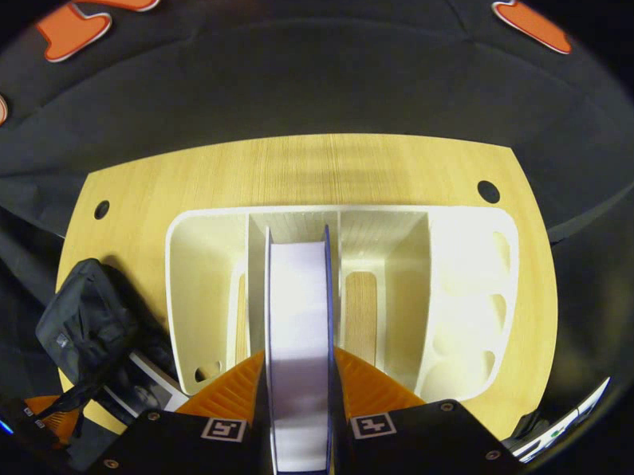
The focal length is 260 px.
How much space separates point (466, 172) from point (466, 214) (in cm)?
30.3

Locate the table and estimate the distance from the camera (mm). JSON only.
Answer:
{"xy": [297, 167], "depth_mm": 453}

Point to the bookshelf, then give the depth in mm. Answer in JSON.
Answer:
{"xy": [464, 287], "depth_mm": 219}

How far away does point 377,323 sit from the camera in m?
0.345

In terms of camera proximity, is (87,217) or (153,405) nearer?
(153,405)

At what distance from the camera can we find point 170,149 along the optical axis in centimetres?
46.0

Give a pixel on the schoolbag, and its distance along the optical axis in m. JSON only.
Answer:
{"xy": [89, 327], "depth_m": 0.277}

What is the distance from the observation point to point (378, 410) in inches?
2.92

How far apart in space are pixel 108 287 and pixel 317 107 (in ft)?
1.596

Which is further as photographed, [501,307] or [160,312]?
[160,312]

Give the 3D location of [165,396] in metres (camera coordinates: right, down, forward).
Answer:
(-0.230, 0.285, 0.276)

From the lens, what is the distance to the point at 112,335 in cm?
28.2

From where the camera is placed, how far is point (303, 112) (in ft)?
1.246

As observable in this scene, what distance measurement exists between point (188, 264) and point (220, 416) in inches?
8.64

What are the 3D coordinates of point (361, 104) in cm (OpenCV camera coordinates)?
(7.7, -24.2, 35.7)

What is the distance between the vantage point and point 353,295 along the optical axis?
36.1 centimetres

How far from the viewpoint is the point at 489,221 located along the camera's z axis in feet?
0.726

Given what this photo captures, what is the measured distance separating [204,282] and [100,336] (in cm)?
23.8

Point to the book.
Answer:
[299, 335]

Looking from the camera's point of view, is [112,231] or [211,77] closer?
[211,77]

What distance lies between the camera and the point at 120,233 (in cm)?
42.5
